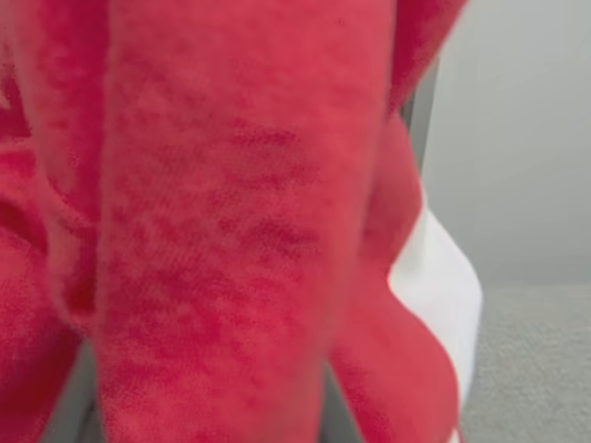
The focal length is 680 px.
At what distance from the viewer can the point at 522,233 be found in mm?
760

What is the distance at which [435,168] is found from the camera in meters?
0.701

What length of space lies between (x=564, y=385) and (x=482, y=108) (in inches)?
14.64

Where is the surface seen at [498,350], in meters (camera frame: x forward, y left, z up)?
(0.396, -0.112, -0.072)

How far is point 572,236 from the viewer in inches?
30.47

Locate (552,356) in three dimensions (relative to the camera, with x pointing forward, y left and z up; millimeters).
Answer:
(388, -137, -73)

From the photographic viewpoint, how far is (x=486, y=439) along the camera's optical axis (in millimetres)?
340

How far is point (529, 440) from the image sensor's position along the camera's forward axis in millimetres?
334

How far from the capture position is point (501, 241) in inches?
29.97

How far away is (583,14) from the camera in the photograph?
654 mm

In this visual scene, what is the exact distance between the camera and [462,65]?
2.147 feet

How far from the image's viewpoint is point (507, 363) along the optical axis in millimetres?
386

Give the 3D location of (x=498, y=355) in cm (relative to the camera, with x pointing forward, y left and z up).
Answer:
(39.4, -11.1, -7.4)
